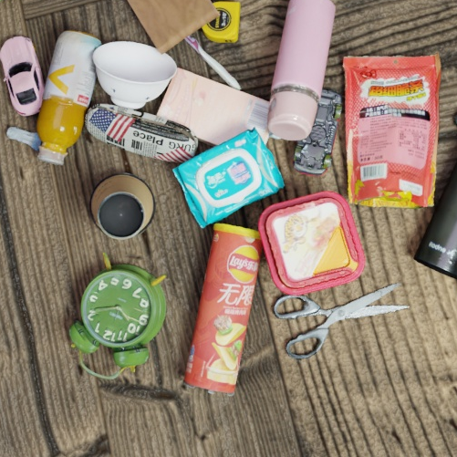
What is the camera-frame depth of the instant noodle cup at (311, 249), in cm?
107.6
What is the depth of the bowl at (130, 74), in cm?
117.2
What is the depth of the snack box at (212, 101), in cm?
117.1
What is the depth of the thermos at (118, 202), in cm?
112.0
